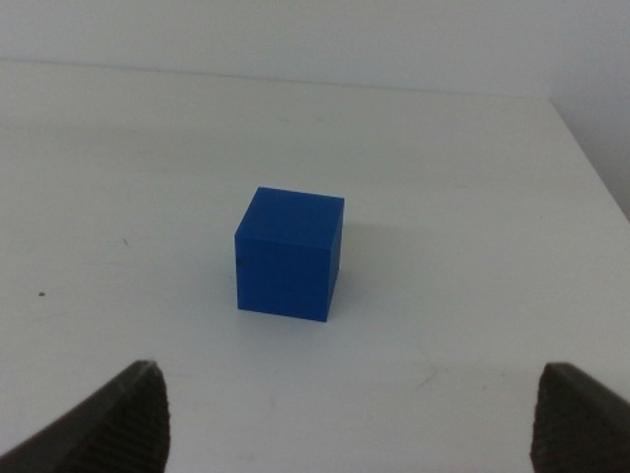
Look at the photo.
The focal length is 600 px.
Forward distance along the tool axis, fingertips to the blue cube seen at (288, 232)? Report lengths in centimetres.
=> 18.7
